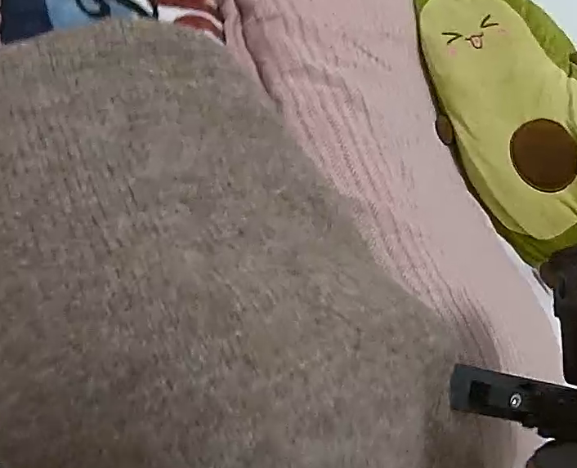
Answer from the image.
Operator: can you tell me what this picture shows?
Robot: a close view of greyish brown knit fabric on a pink ribbed cover, with a smiling green avocado plush, a bit of patterned cloth and black gripper parts at the edges.
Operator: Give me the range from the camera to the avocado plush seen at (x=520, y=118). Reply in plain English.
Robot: 520 millimeters from the camera.
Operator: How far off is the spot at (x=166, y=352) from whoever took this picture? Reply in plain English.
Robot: Roughly 104 millimeters from the viewpoint.
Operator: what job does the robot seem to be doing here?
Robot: it looks like it's handling some fabric, maybe to fold or move it, but one photo isn't enough to be sure.
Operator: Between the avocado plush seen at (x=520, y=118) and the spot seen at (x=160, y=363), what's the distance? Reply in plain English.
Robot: Straight line: 537 millimeters.
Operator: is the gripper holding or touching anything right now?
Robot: it doesn't seem to be gripping anything, though its black tip is right by the fabric and may be touching it.
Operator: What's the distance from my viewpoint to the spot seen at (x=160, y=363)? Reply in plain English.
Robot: It's about 103 millimeters away.
